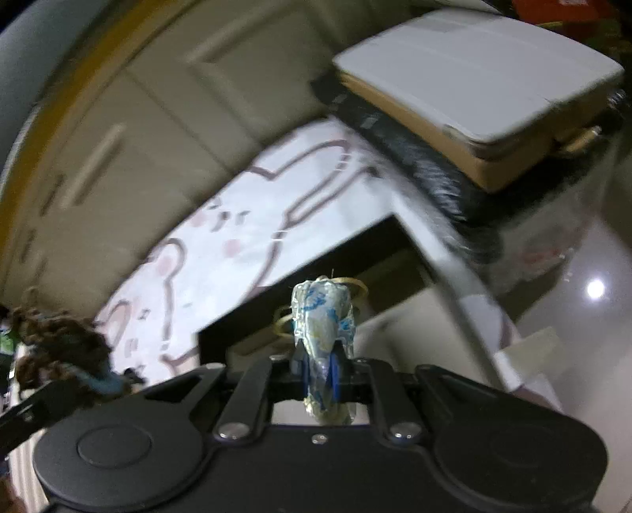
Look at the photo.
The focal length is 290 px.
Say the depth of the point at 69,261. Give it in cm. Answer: The point at 69,261 sits about 46.7 cm away.
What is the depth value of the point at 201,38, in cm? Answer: 28.7 cm from the camera.
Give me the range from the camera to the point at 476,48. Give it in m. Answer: Around 0.168 m.
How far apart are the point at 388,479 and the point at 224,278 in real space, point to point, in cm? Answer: I get 34.8 cm.
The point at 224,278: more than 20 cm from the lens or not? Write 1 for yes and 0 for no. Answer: 1
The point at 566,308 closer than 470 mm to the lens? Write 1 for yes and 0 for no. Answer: 1
